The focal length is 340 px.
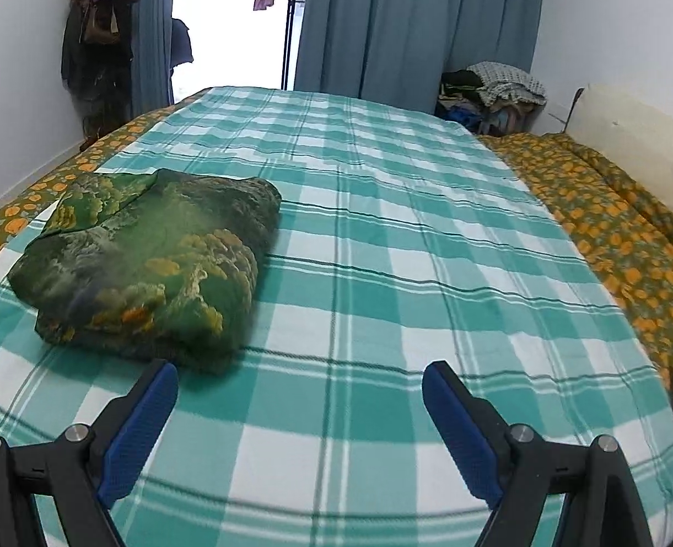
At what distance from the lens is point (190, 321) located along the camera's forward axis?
27.7cm

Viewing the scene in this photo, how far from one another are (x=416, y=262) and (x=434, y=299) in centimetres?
8.6

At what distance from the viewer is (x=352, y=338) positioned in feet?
1.266

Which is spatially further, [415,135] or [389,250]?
[415,135]

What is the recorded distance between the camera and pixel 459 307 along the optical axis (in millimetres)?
455

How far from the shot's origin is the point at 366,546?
0.208 meters

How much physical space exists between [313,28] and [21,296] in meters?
2.211

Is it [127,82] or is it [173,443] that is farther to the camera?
[127,82]

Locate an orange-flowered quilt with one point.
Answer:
(636,259)

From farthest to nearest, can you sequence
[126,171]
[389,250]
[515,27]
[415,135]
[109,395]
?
1. [515,27]
2. [415,135]
3. [126,171]
4. [389,250]
5. [109,395]

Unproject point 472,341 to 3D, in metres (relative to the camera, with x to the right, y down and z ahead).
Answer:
(0.176, 0.087, 0.404)

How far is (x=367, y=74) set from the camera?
1957mm

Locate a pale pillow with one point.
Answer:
(651, 155)

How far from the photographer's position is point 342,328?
39.7 centimetres

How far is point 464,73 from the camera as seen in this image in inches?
70.69

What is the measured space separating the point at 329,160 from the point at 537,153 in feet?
3.308

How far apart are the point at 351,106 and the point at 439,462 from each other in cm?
153.5

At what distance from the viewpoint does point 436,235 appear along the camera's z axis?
1.982ft

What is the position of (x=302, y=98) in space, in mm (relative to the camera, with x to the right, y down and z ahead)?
(-152, -868, 1505)
